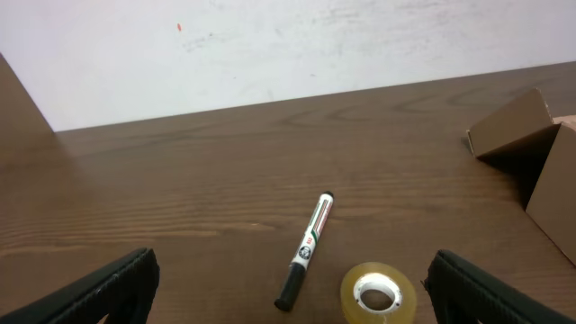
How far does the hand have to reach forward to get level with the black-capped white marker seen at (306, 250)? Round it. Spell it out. Fourteen centimetres
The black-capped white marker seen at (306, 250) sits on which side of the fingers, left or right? Right
